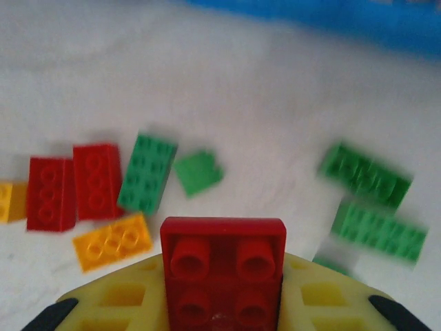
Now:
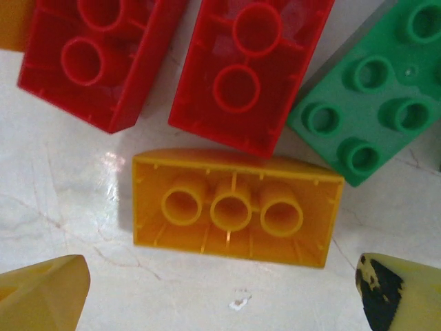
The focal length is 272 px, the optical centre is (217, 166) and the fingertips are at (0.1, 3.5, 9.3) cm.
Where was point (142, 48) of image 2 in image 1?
[63, 204]
